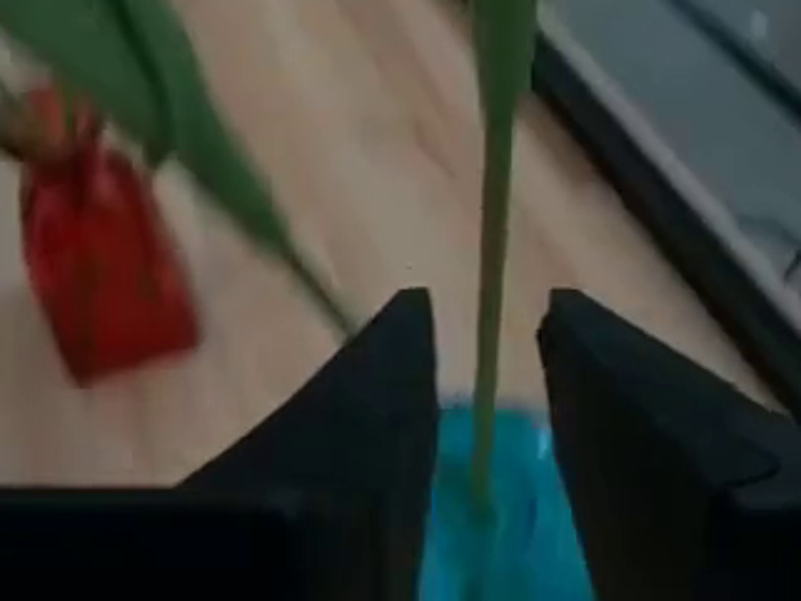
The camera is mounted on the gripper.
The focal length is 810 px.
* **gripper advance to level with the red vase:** 0.152 m
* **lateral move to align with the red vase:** Left 0.118 m
